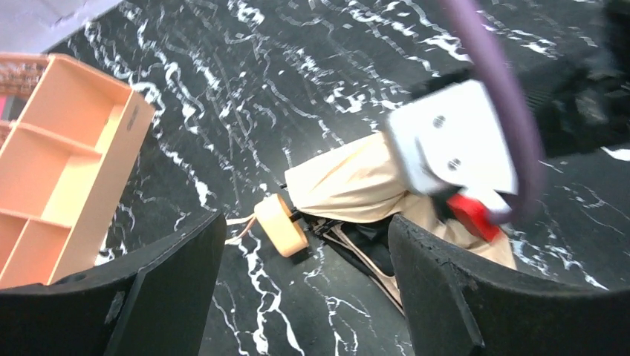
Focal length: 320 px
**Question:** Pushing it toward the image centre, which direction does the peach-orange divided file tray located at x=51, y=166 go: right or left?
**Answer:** right

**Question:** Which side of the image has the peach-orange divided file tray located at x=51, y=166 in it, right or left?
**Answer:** left

